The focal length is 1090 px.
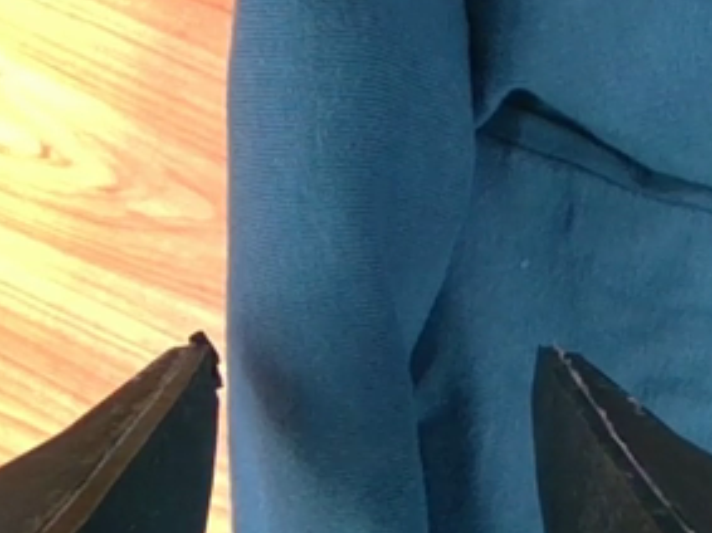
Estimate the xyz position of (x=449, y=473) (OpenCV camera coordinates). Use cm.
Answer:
(1.6, 3.6, 18.7)

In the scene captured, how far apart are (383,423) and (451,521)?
38 mm

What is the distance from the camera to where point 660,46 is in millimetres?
174

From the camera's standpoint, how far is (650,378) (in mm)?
178

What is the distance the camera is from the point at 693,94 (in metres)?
0.173

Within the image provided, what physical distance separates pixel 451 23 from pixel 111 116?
73 mm

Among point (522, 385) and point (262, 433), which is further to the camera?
point (522, 385)

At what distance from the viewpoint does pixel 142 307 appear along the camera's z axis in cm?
20.2

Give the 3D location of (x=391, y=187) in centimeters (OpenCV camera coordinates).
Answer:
(0.5, -1.1, 15.0)

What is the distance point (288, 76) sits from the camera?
14.1cm

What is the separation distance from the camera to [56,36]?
0.202 meters

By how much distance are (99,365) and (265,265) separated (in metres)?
0.069

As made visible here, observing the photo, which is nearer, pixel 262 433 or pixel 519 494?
pixel 262 433

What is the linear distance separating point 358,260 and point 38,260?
0.083 meters

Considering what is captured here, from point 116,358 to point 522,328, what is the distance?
0.076 m

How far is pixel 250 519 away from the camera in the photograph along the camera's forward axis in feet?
0.559

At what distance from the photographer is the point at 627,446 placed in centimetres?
10.6

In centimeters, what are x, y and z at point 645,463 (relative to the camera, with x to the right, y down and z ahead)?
(2.7, 1.8, 10.0)

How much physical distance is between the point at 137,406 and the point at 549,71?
92 mm

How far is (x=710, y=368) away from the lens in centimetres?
17.5
